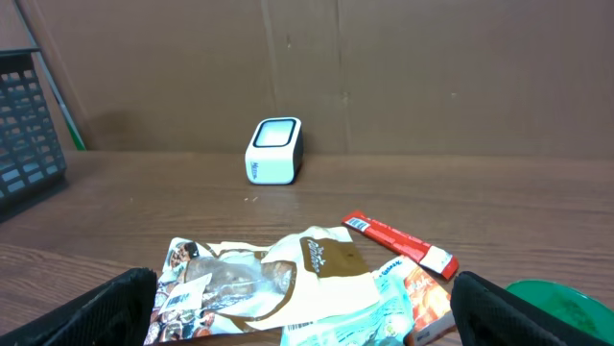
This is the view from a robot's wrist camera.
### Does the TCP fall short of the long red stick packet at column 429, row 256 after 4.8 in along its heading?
Yes.

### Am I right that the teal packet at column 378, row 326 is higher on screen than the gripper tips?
No.

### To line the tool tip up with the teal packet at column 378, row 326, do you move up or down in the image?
Down.

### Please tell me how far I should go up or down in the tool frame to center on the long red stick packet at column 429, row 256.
Down 6.1 in.

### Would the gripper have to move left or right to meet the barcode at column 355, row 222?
Right.

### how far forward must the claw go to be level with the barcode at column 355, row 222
Approximately 11.2 in.

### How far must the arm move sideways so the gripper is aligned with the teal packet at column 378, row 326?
Right 2.2 in.

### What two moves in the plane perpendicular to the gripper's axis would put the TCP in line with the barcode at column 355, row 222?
Right 2.6 in / down 6.6 in.

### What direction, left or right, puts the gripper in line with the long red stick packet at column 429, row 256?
Right.

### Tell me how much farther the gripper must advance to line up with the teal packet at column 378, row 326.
Approximately 3.8 in.

